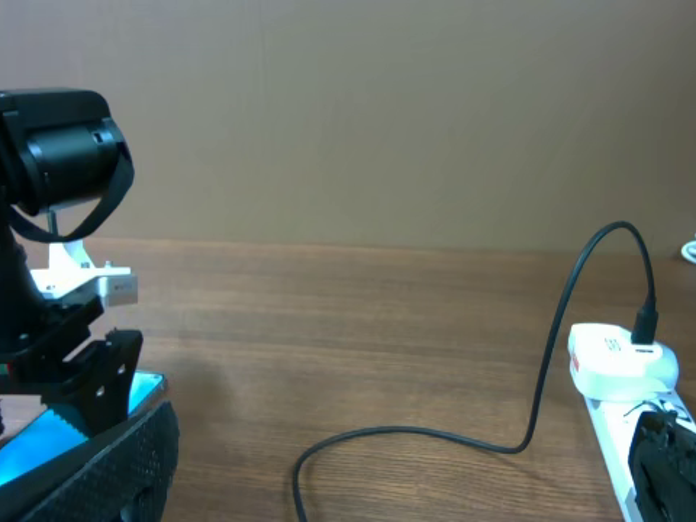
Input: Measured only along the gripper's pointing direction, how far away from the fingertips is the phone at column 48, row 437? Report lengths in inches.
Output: 6.7 in
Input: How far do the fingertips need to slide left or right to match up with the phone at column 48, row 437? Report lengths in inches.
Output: left: 9.8 in
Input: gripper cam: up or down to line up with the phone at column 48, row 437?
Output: down
